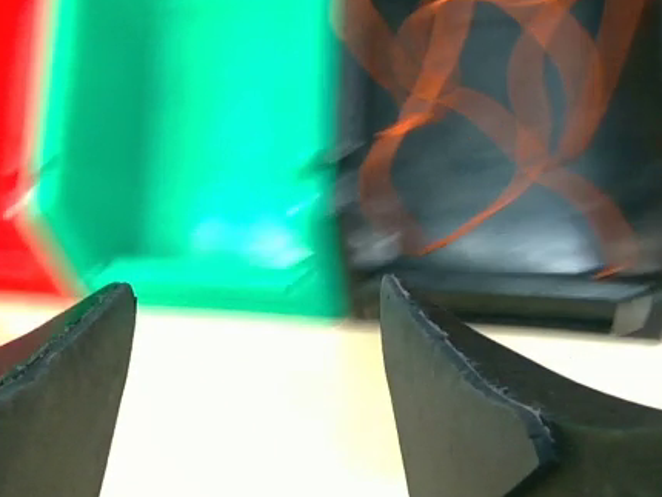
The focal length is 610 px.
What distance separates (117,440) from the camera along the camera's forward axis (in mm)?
303

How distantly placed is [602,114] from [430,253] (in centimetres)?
9.2

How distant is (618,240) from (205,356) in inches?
7.49

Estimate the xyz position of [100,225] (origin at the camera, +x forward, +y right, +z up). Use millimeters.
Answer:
(262, -102, 10)

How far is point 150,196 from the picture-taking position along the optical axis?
29.9 cm

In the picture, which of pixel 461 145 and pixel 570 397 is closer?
pixel 570 397

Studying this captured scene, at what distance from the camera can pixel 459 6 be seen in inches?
10.93

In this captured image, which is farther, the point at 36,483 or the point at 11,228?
the point at 11,228

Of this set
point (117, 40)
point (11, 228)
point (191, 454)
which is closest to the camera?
point (11, 228)

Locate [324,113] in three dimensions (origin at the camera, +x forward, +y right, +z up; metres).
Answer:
(0.212, -0.003, 0.048)

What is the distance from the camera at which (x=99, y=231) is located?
26.1cm

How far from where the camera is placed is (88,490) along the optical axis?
0.110 m

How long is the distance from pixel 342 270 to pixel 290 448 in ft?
0.338

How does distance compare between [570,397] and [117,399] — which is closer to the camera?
[570,397]

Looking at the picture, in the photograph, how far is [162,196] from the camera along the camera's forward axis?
302 mm

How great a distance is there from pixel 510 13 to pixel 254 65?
0.399 ft

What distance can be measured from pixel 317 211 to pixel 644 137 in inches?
4.93

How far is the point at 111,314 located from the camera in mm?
124

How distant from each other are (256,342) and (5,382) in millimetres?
211

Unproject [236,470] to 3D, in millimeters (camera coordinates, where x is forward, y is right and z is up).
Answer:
(289, -45, -104)

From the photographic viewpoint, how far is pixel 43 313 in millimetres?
316

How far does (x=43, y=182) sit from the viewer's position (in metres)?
0.233

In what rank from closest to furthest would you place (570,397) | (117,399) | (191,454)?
(570,397)
(117,399)
(191,454)
